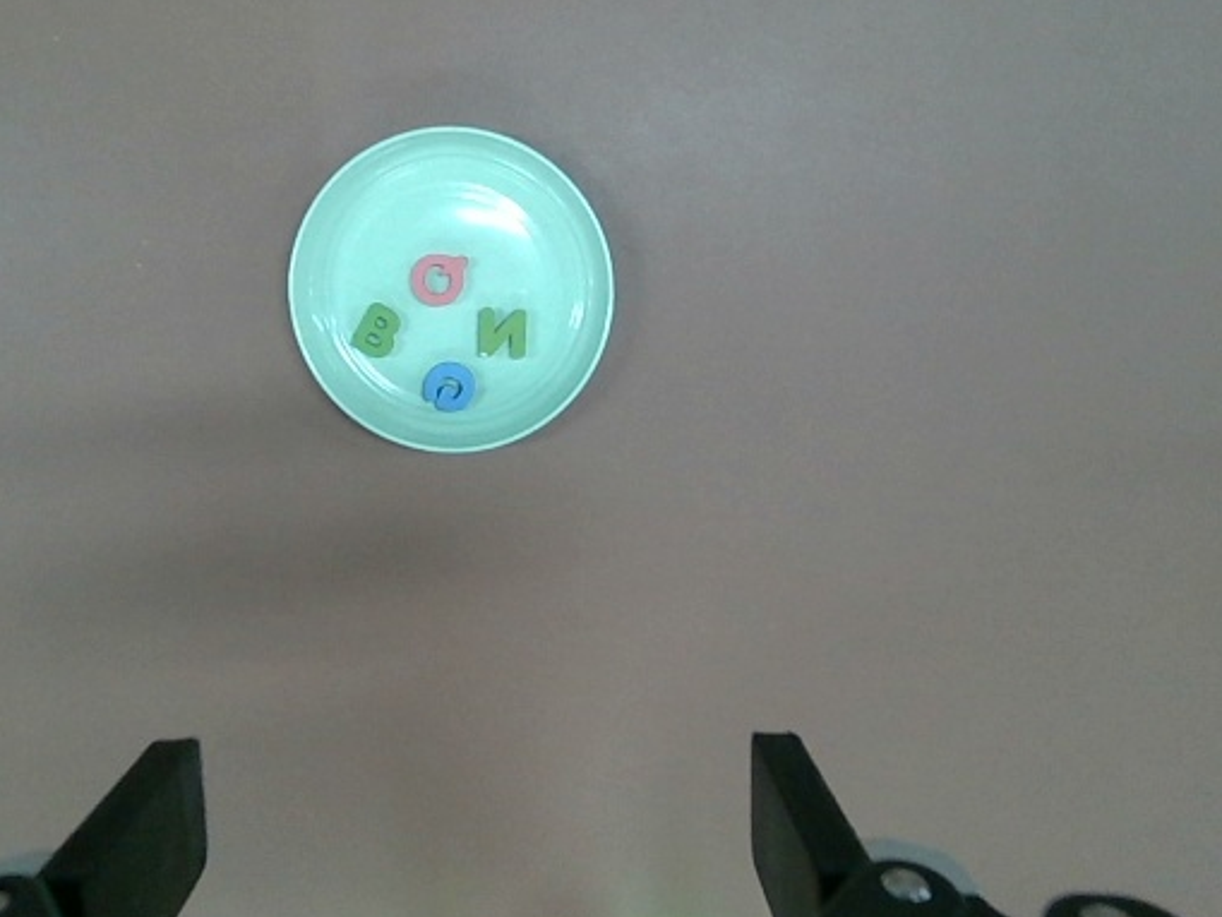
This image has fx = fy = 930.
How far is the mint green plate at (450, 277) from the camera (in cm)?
56.5
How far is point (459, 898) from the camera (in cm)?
67.1
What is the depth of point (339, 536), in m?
0.619
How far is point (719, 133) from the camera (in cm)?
57.7
